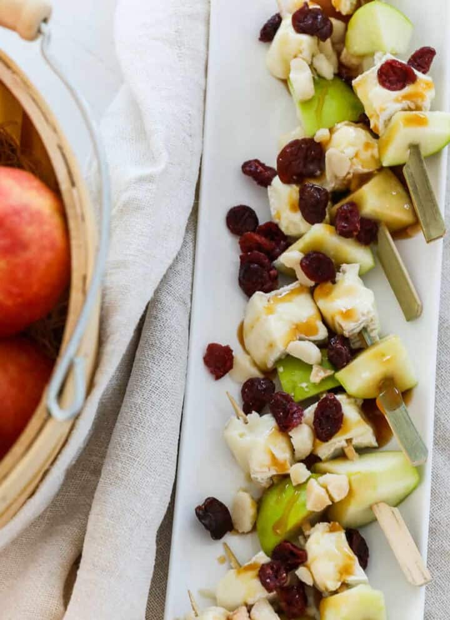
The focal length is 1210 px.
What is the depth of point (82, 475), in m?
0.412
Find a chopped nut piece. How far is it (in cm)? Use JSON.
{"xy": [244, 512], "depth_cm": 39.4}
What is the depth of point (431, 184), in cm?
41.2
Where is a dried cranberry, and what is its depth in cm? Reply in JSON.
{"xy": [300, 161], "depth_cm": 42.0}
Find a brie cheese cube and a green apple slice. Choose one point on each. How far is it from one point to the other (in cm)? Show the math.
Brie cheese cube: pixel (280, 323), depth ≈ 40.6 cm
Green apple slice: pixel (369, 484), depth ≈ 38.4 cm
Gap in the image plane ≈ 5.8 cm
Depth gap = 40.6 - 38.4 = 2.2 cm
Straight-line distance = sqrt(gap in the image plane^2 + depth gap^2) = sqrt(5.8^2 + 2.2^2) = 6.2 cm
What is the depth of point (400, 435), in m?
0.386
